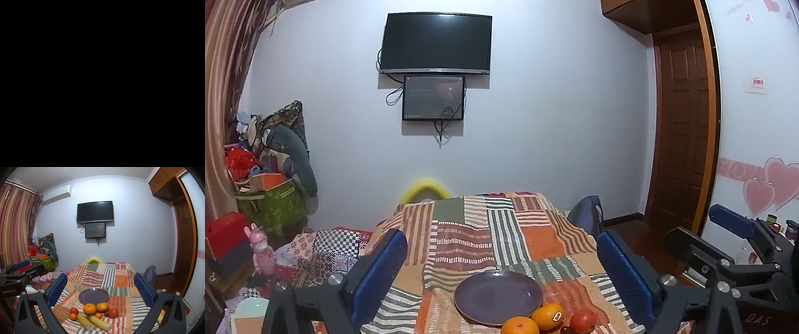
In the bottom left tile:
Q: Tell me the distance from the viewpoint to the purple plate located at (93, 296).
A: I'd estimate 18 in.
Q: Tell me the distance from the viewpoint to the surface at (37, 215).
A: I'd estimate 62 in.
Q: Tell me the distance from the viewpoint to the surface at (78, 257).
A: I'd estimate 65 in.
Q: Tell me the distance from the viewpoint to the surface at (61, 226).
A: I'd estimate 62 in.
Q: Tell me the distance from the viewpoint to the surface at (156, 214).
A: I'd estimate 52 in.
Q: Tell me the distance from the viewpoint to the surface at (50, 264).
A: I'd estimate 59 in.
